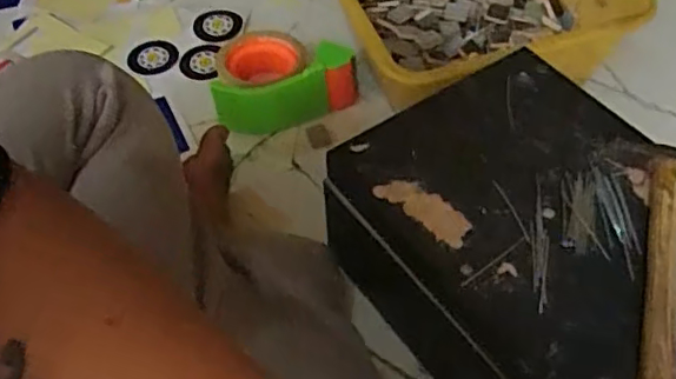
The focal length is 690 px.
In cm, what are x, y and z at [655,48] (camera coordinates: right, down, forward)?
(34.5, -15.3, 75.0)

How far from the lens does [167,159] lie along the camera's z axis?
1.567ft

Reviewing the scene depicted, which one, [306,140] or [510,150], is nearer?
[510,150]

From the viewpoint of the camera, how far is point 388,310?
0.58 meters

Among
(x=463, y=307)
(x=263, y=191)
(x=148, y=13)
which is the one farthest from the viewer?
(x=148, y=13)

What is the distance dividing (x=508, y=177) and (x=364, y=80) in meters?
0.29

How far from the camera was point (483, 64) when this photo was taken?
23.12 inches

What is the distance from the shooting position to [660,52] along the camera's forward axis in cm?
74.7

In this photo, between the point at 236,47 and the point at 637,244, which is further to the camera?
the point at 236,47

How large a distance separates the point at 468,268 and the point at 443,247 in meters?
0.02

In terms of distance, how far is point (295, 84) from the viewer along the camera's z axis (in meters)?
0.69

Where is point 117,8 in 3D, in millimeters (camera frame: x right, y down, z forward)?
(-272, -223, 848)

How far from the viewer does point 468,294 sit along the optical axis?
0.45 meters

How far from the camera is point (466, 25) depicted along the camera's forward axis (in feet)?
2.42

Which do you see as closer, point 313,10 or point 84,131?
point 84,131

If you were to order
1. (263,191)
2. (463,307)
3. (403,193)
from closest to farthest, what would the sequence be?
1. (463,307)
2. (403,193)
3. (263,191)

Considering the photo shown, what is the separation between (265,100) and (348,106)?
0.284ft

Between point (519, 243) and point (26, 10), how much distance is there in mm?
683

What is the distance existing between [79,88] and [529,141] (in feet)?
1.08

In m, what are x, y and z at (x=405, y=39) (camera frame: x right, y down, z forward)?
(0.072, -0.160, 0.734)

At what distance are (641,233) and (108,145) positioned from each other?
36.5 centimetres

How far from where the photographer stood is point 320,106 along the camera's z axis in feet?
2.35

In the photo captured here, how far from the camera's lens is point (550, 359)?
0.41 meters
